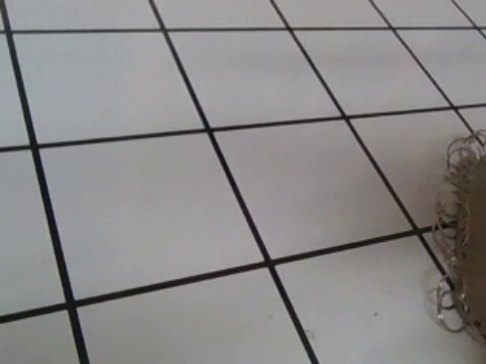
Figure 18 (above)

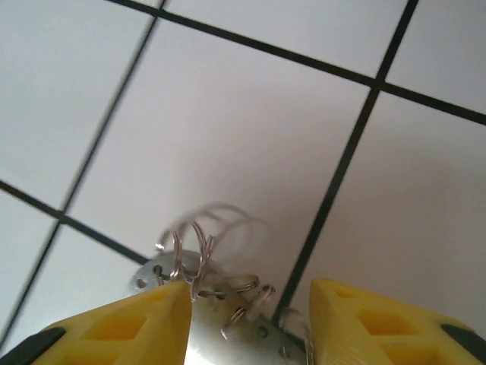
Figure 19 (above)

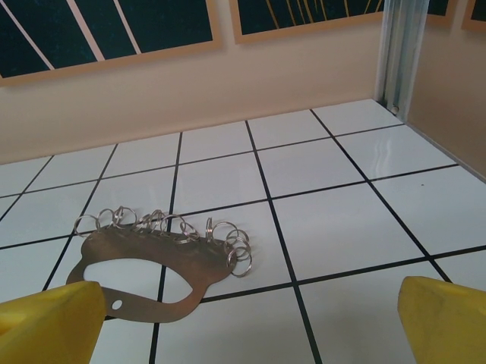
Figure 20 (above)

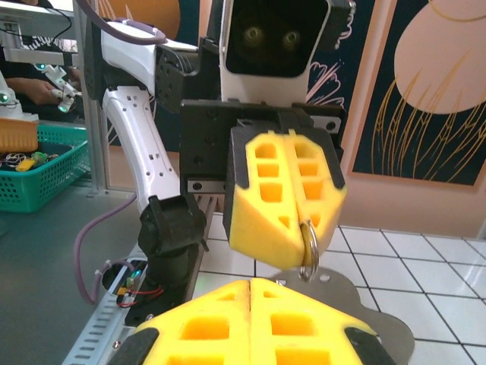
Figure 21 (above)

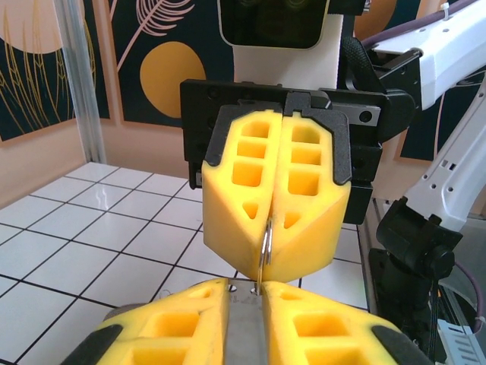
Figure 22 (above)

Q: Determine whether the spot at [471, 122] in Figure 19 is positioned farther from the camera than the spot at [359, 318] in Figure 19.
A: yes
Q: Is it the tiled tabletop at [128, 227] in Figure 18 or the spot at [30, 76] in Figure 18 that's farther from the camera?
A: spot at [30, 76] in Figure 18
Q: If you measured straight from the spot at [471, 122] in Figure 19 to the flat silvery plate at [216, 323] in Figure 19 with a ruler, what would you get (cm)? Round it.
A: 12
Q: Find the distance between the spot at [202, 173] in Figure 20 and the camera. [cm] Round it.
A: 35
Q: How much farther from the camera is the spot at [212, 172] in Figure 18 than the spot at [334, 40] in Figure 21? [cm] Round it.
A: 21
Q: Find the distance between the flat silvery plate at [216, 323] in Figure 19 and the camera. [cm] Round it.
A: 11
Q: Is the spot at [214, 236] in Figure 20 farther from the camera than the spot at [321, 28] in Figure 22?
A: yes
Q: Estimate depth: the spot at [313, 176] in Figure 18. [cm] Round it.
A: 37
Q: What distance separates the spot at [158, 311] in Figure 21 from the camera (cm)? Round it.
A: 42
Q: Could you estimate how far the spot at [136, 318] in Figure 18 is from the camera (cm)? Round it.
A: 29
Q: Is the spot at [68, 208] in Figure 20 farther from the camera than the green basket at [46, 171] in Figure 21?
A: no
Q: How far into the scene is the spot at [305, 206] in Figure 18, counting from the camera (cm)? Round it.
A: 35
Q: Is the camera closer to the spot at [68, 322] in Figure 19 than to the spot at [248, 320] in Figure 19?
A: yes
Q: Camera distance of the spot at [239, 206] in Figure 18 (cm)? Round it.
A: 34
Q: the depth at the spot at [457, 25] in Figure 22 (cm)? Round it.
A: 25
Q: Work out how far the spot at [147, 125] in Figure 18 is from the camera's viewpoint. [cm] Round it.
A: 37
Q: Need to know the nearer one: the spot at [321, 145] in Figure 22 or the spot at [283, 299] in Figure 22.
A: spot at [283, 299] in Figure 22
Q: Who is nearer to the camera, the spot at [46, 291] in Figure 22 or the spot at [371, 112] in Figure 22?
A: spot at [371, 112] in Figure 22
